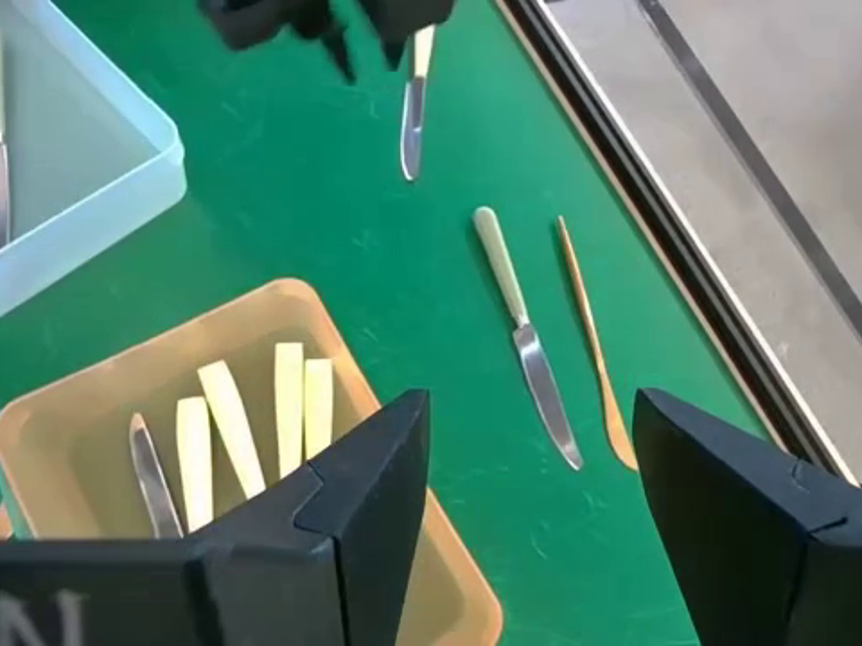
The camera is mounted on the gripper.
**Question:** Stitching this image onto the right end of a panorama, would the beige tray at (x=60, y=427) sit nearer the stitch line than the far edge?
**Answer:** Yes

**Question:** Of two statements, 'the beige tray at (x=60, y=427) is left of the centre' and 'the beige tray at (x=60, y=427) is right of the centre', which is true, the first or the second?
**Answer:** The first

